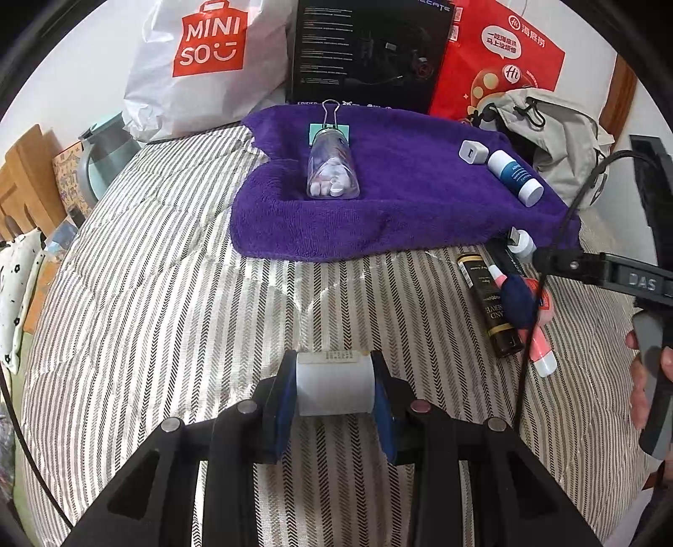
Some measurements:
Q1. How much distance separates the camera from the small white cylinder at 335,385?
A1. 0.097m

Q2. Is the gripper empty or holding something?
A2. The gripper is holding a white cylindrical object.

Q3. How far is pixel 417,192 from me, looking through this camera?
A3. 0.212m

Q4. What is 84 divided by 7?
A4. 84 divided by 7 is 12.

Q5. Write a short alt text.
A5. A black gripper holds a white cylinder above a striped quilted surface, with assorted items and shopping bags beyond.

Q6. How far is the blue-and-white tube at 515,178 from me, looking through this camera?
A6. 0.228m

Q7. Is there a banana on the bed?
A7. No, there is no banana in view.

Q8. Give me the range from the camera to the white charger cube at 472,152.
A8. 0.257m

